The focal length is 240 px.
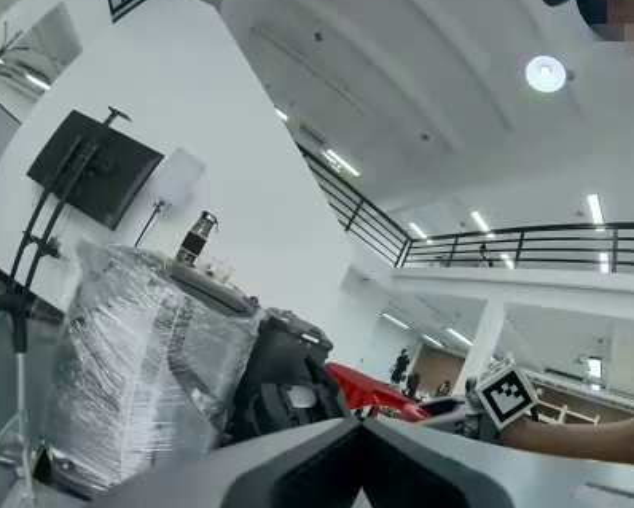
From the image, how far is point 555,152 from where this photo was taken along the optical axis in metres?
3.330

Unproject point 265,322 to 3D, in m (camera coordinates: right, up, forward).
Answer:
(-0.378, -0.476, 1.683)

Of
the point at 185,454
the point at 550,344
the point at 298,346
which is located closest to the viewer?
the point at 185,454

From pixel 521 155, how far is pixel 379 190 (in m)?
4.298

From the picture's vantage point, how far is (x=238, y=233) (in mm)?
2314

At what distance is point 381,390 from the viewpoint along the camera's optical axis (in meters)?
1.973

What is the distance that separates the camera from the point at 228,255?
2266 mm

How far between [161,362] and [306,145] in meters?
7.435

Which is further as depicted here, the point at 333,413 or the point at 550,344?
the point at 550,344

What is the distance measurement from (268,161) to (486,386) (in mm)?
2600

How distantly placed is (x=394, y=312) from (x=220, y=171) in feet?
19.113

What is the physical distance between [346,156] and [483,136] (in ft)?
12.988

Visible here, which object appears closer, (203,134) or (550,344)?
(203,134)

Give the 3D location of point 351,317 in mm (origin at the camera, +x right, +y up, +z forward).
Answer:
(823, -1561, 5762)

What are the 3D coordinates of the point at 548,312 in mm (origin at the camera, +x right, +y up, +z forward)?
(2790, -593, 2063)

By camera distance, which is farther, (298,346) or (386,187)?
(386,187)

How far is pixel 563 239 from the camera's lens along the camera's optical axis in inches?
96.39

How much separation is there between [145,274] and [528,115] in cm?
590.0

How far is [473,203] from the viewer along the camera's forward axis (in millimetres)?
5708

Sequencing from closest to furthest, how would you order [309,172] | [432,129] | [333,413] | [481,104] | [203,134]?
[333,413], [203,134], [309,172], [481,104], [432,129]

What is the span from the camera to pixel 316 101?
20.372ft

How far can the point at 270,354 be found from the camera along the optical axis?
1536 mm

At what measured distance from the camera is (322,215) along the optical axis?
105.24 inches
